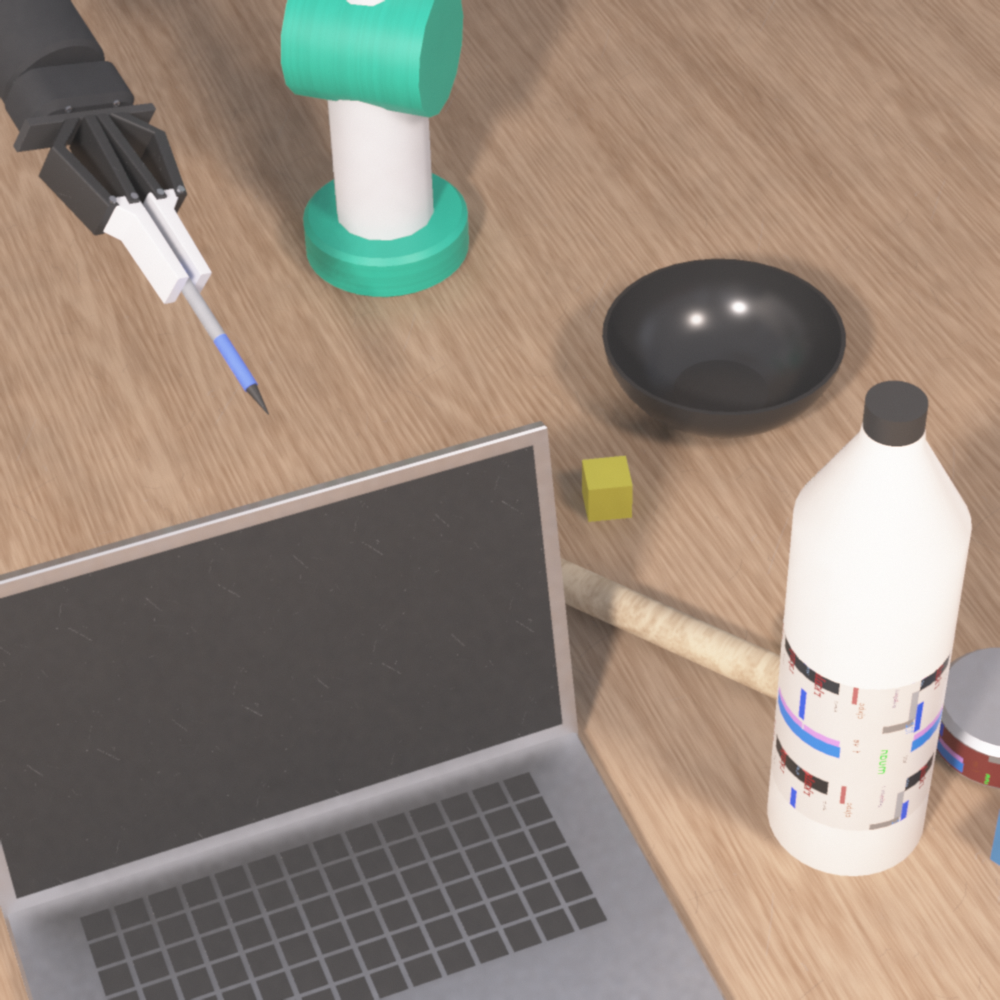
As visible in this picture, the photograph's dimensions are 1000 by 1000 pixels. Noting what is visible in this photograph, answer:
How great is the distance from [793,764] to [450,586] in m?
0.21

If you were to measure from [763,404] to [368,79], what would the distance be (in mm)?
339

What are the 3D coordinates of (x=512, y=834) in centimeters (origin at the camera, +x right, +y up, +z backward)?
(0.7, -18.6, -132.8)

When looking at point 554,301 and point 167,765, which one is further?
point 554,301

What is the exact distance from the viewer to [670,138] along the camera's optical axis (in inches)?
71.72

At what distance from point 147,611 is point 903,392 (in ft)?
1.32

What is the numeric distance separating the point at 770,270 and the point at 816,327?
0.05 meters

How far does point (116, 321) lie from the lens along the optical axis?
1678mm

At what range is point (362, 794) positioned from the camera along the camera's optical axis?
1346mm

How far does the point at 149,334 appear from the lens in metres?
1.67

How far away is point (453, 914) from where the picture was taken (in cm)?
129.0

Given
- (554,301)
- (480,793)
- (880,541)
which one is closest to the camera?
(880,541)

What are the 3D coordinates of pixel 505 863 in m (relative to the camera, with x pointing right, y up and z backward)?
(0.003, -0.200, -1.314)

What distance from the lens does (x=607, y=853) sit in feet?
4.32

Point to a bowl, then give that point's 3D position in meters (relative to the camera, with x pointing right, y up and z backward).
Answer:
[723,346], at (0.153, 0.105, -1.635)

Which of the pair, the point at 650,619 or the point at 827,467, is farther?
the point at 650,619

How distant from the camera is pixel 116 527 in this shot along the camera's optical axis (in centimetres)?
152.9

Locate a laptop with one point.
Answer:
[322, 757]

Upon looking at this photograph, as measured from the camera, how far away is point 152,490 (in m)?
1.55
